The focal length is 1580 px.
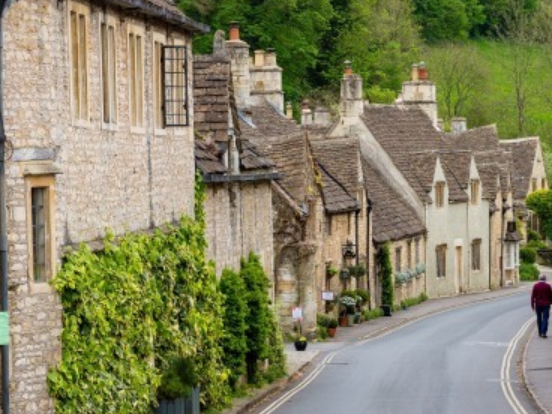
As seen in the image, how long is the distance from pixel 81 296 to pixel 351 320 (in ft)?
119

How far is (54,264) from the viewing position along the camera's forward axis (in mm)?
20715

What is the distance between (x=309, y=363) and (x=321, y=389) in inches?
259

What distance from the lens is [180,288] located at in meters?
27.5

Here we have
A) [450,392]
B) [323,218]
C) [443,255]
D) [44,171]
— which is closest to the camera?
[44,171]

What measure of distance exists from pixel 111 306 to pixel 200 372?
245 inches

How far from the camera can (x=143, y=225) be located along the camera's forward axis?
25614 millimetres

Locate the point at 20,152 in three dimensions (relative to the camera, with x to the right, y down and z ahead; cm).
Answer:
(-309, -67, 1953)

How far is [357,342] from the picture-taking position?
49.8m

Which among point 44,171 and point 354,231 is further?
point 354,231

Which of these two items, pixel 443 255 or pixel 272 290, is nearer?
pixel 272 290

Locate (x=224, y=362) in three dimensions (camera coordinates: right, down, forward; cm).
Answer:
(-105, 318, 3286)

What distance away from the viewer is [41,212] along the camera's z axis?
20516 mm

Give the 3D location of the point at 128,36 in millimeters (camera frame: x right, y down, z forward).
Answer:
(-2308, -2672, 25026)

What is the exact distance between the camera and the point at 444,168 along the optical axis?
240 feet

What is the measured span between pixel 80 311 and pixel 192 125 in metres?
9.05

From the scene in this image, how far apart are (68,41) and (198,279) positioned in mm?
8383

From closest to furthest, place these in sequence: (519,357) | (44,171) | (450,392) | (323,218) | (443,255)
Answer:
(44,171) < (450,392) < (519,357) < (323,218) < (443,255)

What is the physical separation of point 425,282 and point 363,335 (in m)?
17.5

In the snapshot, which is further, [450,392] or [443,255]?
[443,255]

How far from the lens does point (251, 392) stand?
33809 millimetres

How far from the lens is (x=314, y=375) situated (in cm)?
3887

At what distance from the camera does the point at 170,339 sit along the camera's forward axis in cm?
2618
